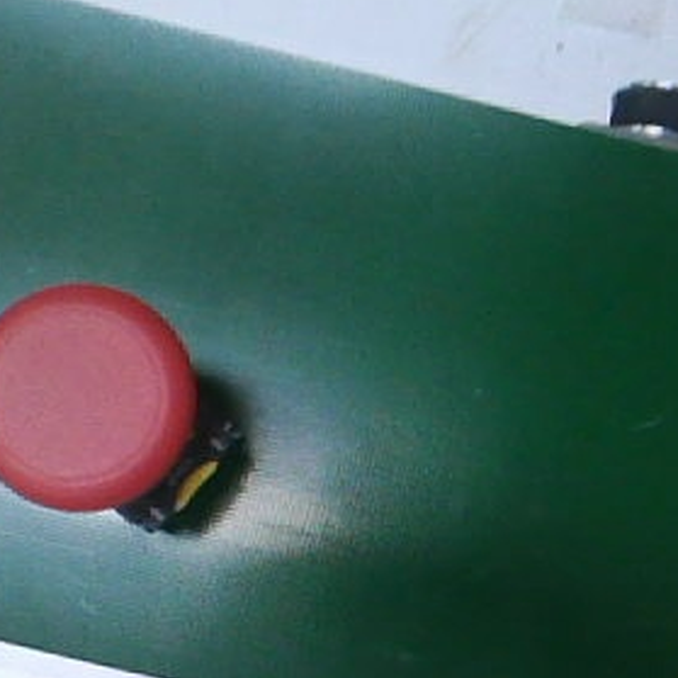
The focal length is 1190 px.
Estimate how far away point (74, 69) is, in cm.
27.7
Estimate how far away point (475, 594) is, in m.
0.271
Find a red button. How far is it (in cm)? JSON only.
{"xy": [81, 390], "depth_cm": 19.1}
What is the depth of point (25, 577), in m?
0.268
